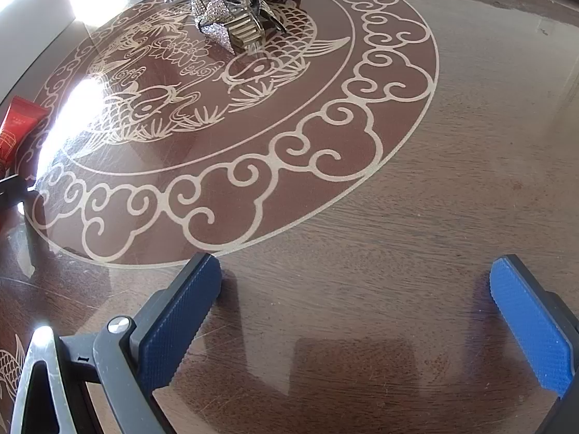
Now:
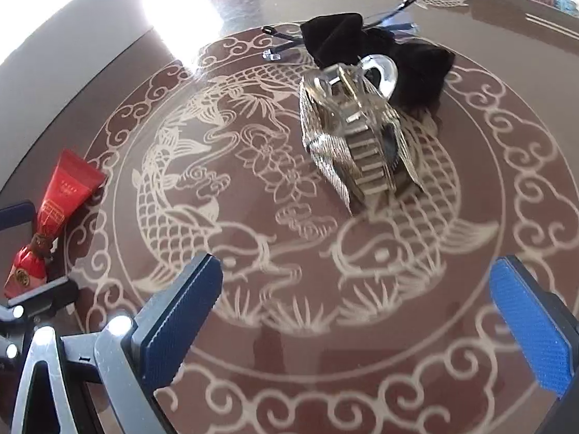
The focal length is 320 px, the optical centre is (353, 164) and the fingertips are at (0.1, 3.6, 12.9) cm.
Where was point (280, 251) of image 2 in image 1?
[184, 88]
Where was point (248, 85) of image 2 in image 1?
[154, 21]
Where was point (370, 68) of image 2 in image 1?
out of view
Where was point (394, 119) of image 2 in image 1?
out of view
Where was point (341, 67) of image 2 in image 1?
out of view
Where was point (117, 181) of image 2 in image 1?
[58, 107]
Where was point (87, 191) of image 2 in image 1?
[34, 121]
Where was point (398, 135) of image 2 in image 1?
out of view
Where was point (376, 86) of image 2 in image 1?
out of view
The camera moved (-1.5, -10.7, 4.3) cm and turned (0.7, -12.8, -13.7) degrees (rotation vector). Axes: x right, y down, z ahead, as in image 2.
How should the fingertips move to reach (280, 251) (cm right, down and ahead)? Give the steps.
Same point in image 1: (184, 88)
Lens distortion: too large to triangulate
Estimated depth ≈ 15.1 cm
Right of the camera ≈ -3.6 cm
Down from the camera ≈ 4.3 cm
Offset = (right, down, depth) − fingertips = (-3.6, 4.3, 15.1) − (0.1, 3.6, 12.9) = (-3.7, 0.7, 2.2) cm
Between the fingers? no
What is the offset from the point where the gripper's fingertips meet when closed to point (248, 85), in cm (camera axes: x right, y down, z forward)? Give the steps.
Same point in image 1: (154, 21)
Lens distortion: too large to triangulate
Estimated depth ≈ 23.0 cm
Right of the camera ≈ -8.1 cm
Down from the camera ≈ -6.0 cm
Offset = (right, down, depth) − fingertips = (-8.1, -6.0, 23.0) − (0.1, 3.6, 12.9) = (-8.2, -9.6, 10.1) cm
Between the fingers? no
